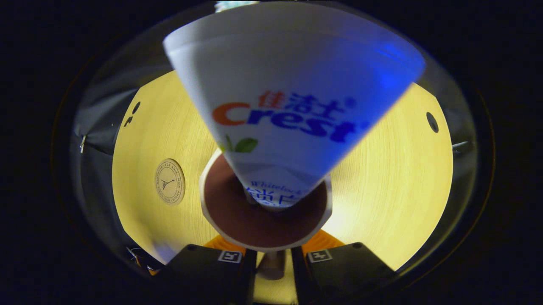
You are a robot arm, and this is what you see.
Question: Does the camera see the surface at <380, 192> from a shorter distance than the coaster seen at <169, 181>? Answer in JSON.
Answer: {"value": true}

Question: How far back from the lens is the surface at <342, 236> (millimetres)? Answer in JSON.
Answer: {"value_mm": 139}

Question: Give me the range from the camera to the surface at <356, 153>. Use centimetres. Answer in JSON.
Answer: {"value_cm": 15.5}

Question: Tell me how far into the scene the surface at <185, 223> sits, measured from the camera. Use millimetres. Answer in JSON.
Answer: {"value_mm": 174}

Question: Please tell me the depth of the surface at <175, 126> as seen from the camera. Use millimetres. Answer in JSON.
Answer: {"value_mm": 206}

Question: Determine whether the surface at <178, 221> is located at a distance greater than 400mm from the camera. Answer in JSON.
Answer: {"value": false}

